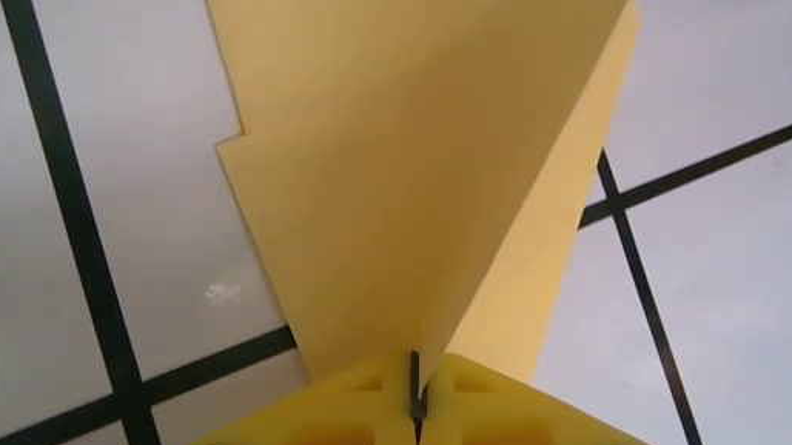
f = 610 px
Along the gripper's own axes, the folded yellow paper at (x=429, y=66) is offset from the fingertips by 0.1 inches right, 1.5 inches up and 1.5 inches forward.
